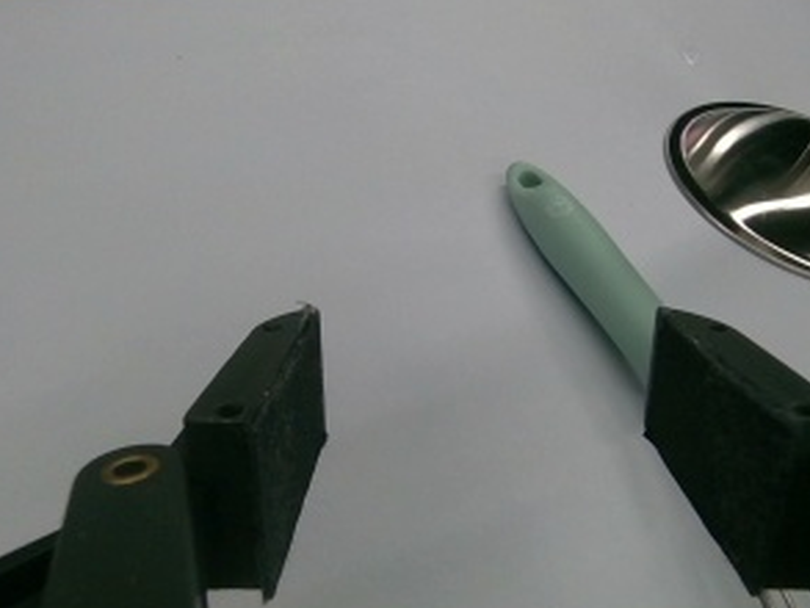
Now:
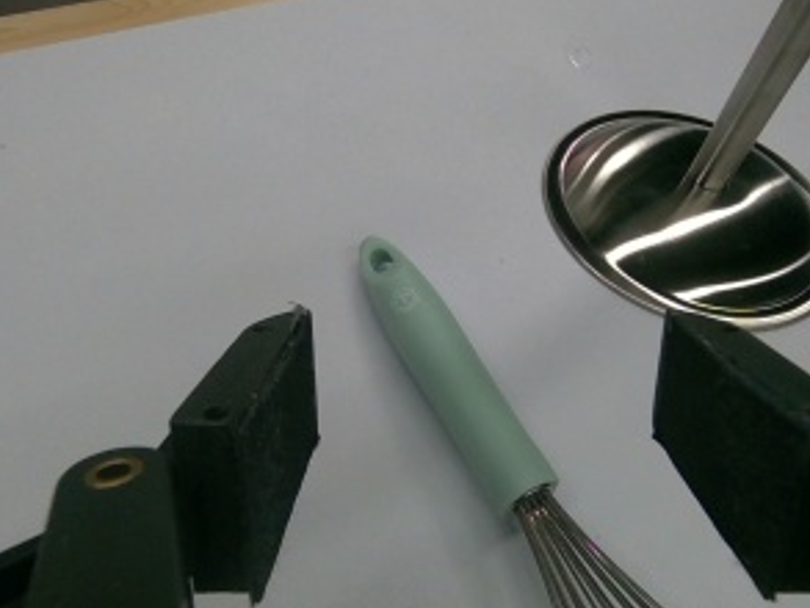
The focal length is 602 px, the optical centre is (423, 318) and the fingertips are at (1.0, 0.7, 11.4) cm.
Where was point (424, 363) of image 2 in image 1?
[578, 262]
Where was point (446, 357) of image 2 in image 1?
[600, 256]
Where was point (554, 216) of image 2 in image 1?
[677, 176]
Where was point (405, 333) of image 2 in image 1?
[558, 234]
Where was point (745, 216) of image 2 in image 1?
out of view
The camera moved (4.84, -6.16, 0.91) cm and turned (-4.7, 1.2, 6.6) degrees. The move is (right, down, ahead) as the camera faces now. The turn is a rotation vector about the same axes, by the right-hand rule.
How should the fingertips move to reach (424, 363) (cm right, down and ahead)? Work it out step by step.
Match in image 1: (578, 262)
Lens distortion: small
Without the rotation = (578, 262) rotated by (4.7, -1.2, -6.6) degrees = (556, 195)
Shift in y = 195 − 363 = -168 px
Pixels from centre = 195 − 318 = -123 px
Depth = (focal length × move down − pixels from centre × move ahead) ÷ shift = (602 × (-6.16) − (-123) × 0.91) ÷ (-168) = (-3708.32 − (-111.93)) ÷ (-168) = -3596.39 ÷ (-168) = 21.4 cm
Right of the camera = (x − centre x) × depth ÷ focal length = (424 − 423) × 21.4 ÷ 602 = 0.0 cm
Down from the camera = (y − centre y) × depth ÷ focal length = (363 − 318) × 21.4 ÷ 602 = 1.6 cm
Offset = (right, down, depth) − fingertips = (0.0, 1.6, 21.4) − (1.0, 0.7, 11.4) = (-1.0, 0.9, 10.0) cm
Would closing now pinch that exact spot? no
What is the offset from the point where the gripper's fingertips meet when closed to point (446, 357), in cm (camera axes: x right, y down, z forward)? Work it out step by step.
Match in image 1: (600, 256)
Lens distortion: small
Without the rotation = (600, 256) rotated by (4.7, -1.2, -6.6) degrees = (577, 187)
Shift in y = 187 − 357 = -170 px
Pixels from centre = 187 − 318 = -131 px
Depth = (focal length × move down − pixels from centre × move ahead) ÷ shift = (602 × (-6.16) − (-131) × 0.91) ÷ (-170) = (-3708.32 − (-119.21)) ÷ (-170) = -3589.11 ÷ (-170) = 21.1 cm
Right of the camera = (x − centre x) × depth ÷ focal length = (446 − 423) × 21.1 ÷ 602 = 0.8 cm
Down from the camera = (y − centre y) × depth ÷ focal length = (357 − 318) × 21.1 ÷ 602 = 1.4 cm
Offset = (right, down, depth) − fingertips = (0.8, 1.4, 21.1) − (1.0, 0.7, 11.4) = (-0.2, 0.7, 9.7) cm
Would closing now pinch that exact spot? no
